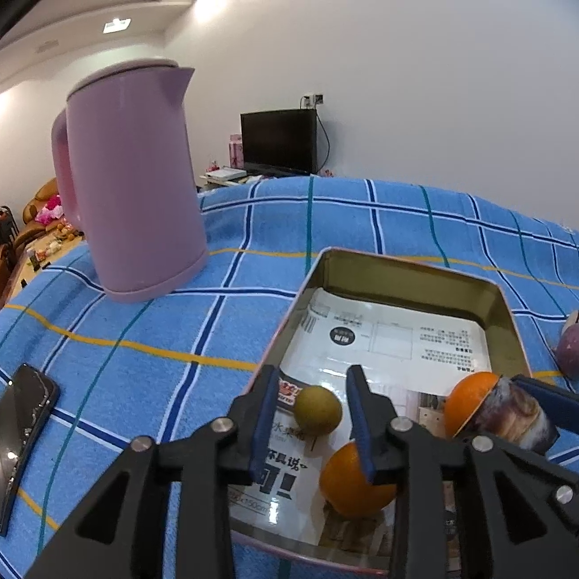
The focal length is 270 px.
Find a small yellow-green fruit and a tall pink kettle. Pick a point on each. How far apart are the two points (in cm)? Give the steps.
Small yellow-green fruit: at (317, 407), depth ≈ 12.5 cm
Tall pink kettle: at (119, 135), depth ≈ 14.5 cm
Offset across the image ≈ 24.2 cm
Depth offset = 14.5 - 12.5 = 2.0 cm
Total distance = √(offset across the image² + depth offset²) = √(24.2² + 2.0²) = 24.3 cm
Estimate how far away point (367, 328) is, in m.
0.206
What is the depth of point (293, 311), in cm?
15.8
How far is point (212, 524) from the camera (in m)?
0.042
